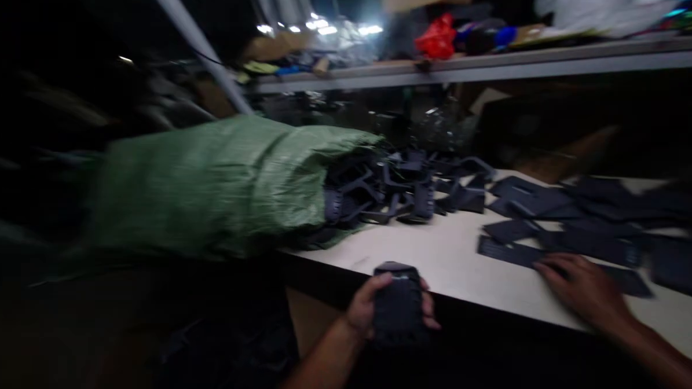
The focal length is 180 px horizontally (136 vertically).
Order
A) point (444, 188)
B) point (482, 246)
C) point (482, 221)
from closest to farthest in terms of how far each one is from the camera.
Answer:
point (482, 246) → point (482, 221) → point (444, 188)

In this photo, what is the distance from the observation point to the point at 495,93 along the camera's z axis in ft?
3.63

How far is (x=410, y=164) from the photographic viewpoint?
22.42 inches

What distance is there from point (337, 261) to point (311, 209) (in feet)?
0.63

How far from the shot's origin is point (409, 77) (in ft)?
1.33

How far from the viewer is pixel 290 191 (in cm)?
42.1

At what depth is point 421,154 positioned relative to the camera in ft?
2.02

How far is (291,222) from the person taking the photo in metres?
0.41

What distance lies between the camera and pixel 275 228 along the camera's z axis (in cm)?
41.2

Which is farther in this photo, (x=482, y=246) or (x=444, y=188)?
(x=444, y=188)

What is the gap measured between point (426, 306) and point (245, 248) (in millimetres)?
402

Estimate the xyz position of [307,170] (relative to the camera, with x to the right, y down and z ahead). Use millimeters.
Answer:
(-89, -76, 457)

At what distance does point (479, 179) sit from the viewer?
1.823 ft

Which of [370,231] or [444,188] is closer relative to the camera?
[370,231]

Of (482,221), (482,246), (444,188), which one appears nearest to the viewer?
(482,246)

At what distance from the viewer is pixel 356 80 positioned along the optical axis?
47.3 centimetres

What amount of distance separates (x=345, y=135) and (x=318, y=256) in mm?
420

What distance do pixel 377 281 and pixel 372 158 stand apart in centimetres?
45.8

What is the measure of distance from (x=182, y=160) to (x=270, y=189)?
1.098 ft

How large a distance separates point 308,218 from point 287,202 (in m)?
0.07

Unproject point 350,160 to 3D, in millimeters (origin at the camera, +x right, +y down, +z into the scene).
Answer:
(17, -137, 565)

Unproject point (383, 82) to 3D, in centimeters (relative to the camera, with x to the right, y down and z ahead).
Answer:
(9.2, -36.4, 43.8)
